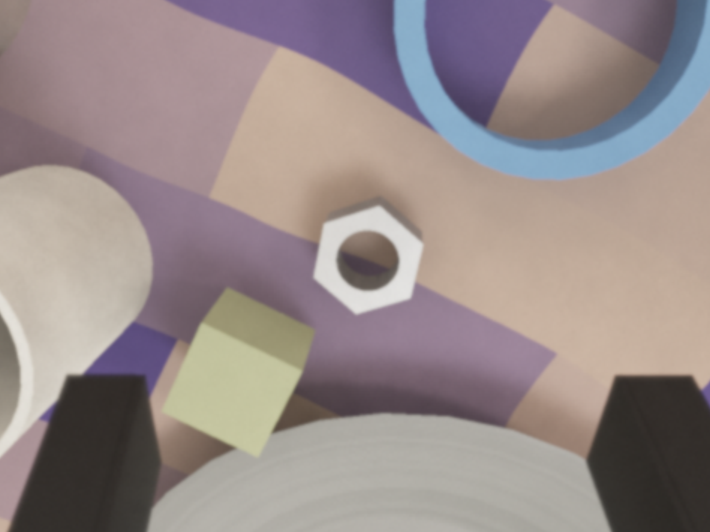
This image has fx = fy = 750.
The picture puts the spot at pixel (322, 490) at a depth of 27.4 cm.
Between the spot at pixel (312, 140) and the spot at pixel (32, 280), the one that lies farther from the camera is the spot at pixel (312, 140).
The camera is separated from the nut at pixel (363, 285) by 24.9 cm.
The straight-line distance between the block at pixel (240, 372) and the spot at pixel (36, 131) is 11.0 cm.
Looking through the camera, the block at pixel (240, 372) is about 23.5 cm away.
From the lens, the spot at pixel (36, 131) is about 25.3 cm away.
